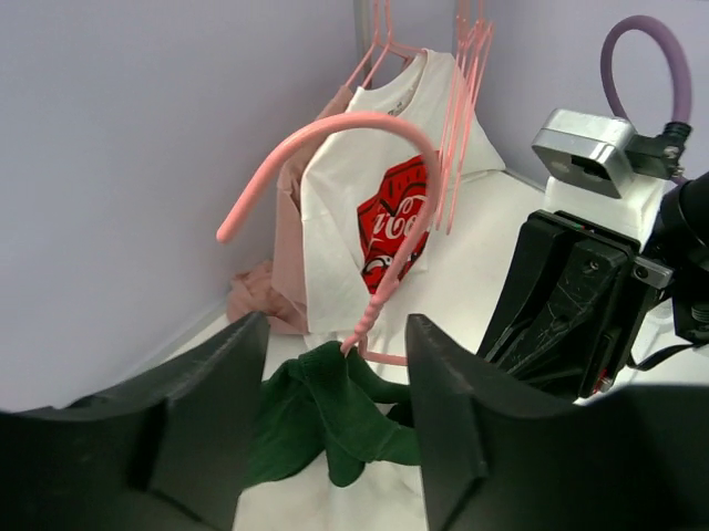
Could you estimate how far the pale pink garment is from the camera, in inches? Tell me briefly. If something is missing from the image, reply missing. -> 29.3 in.
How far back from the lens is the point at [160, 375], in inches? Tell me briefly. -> Somewhere near 3.5 in.
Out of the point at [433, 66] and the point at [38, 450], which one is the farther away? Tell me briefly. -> I'd go with the point at [433, 66].
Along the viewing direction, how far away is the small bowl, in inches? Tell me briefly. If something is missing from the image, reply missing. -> missing
